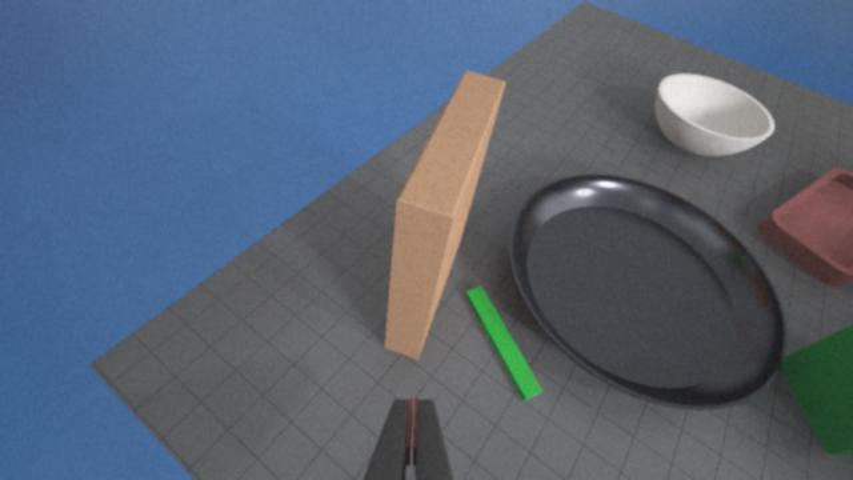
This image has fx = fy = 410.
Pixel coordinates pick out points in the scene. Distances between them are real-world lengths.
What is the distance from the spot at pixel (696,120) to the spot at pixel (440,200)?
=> approx. 338 mm
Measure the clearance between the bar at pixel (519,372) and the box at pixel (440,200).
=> approx. 12 mm
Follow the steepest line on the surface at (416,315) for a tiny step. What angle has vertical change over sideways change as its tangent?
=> approx. 90°
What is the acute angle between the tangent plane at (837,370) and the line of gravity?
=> approx. 0°
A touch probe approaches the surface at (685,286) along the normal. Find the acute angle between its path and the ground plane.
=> approx. 90°
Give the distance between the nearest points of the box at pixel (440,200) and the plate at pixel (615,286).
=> approx. 25 mm
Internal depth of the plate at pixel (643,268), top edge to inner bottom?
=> approx. 15 mm
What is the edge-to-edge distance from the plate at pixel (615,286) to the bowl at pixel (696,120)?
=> approx. 67 mm
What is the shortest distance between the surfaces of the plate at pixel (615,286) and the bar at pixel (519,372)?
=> approx. 15 mm
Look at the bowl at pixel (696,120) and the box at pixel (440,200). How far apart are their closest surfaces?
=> approx. 193 mm
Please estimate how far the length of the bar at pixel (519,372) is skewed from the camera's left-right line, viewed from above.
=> approx. 66°
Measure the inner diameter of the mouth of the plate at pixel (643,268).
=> approx. 146 mm
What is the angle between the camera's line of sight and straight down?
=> approx. 38°
